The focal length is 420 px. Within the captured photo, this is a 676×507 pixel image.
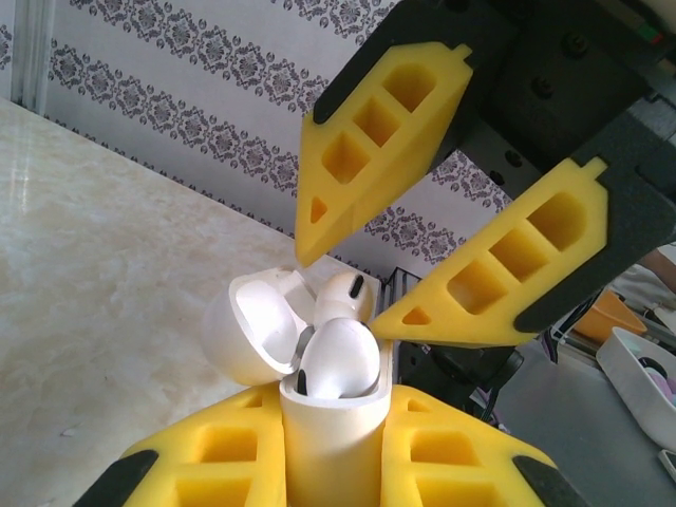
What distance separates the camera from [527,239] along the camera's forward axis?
0.303 feet

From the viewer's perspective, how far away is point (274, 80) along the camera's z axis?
0.663 metres

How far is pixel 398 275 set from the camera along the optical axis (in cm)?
74.0

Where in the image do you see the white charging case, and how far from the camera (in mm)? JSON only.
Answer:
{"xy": [326, 449], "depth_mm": 71}

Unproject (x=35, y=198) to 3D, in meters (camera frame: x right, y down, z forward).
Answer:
(-0.356, -0.071, 0.495)

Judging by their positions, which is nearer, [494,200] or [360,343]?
[360,343]

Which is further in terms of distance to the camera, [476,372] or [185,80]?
[185,80]

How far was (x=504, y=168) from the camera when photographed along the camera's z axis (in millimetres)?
144

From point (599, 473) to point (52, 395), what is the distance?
59.4 cm

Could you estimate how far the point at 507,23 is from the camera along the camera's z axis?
0.099 m

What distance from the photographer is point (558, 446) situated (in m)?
0.514

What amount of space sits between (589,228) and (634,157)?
0.017m

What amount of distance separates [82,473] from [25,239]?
0.904ft

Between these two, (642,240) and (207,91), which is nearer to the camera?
(642,240)

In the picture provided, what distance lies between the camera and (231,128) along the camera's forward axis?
2.319 ft

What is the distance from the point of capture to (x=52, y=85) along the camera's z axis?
0.731m

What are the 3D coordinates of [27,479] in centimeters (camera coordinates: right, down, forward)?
(-19.2, 14.1, 26.1)

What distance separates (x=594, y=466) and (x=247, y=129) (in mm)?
695
